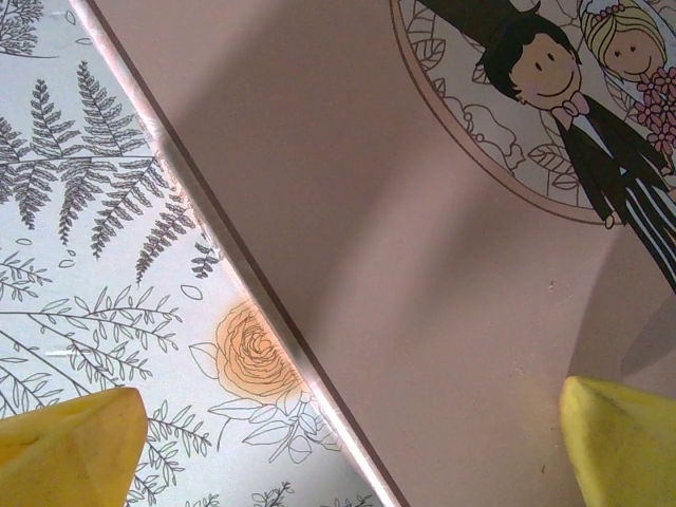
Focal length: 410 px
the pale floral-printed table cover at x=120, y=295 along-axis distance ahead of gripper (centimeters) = 6
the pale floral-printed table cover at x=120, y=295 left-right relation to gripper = left
